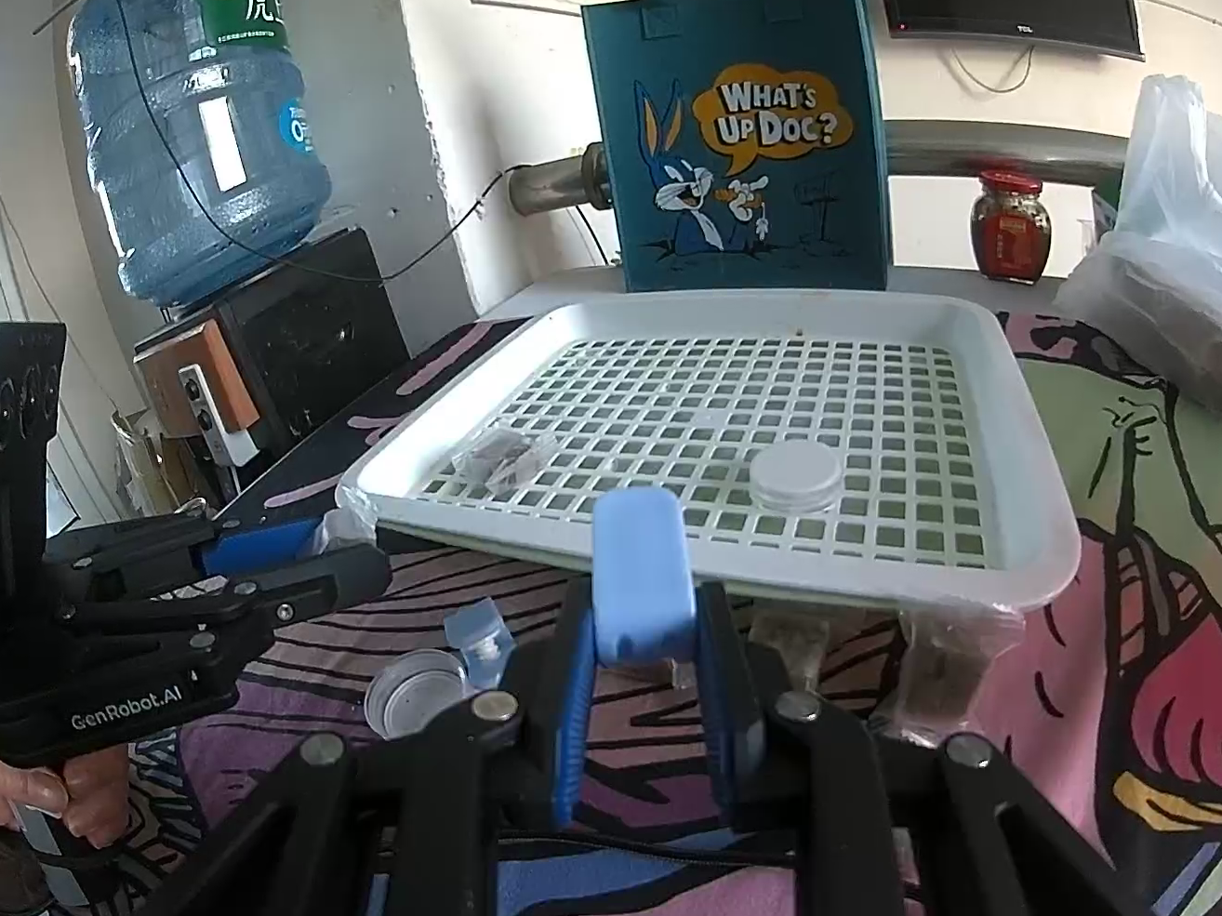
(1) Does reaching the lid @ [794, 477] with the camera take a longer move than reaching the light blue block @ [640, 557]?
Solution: yes
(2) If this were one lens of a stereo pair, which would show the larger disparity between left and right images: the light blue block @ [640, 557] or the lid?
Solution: the light blue block
